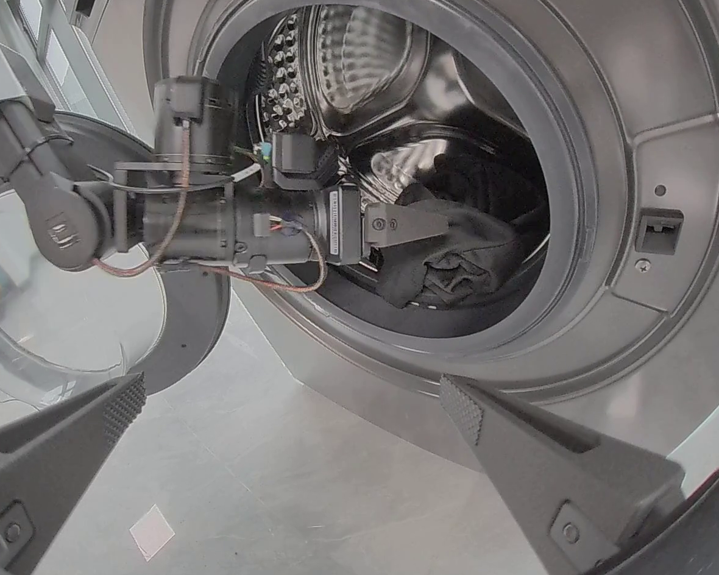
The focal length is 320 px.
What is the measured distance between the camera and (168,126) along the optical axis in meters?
0.145

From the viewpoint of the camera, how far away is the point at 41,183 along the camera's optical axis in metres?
0.121

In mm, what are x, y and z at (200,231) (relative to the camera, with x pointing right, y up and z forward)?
(-96, 32, 174)

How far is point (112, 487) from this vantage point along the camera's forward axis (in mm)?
550

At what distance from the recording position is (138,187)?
0.155 metres

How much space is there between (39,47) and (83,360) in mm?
3579

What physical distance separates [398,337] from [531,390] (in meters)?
0.129

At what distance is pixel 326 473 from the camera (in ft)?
1.760

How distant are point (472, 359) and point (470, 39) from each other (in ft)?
0.787

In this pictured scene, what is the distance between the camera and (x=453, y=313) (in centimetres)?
31.0

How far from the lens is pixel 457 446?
449mm

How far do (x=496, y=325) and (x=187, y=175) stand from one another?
0.231 metres

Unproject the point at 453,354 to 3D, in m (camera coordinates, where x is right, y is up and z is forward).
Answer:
(0.083, -0.059, 0.285)

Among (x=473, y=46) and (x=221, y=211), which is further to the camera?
(x=221, y=211)

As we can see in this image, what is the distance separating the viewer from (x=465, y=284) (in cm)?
32.0

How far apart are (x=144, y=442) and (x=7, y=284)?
0.542m

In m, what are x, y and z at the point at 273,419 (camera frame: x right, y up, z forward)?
(-0.165, -0.279, 0.637)

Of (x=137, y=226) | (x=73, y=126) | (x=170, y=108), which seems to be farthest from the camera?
(x=73, y=126)

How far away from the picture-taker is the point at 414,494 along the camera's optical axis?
0.481 m

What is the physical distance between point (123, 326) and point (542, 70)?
1.609 feet

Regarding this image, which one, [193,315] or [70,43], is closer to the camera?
[193,315]

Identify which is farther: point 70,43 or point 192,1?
point 70,43

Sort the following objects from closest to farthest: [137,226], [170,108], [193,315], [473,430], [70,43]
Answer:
[473,430], [170,108], [137,226], [193,315], [70,43]
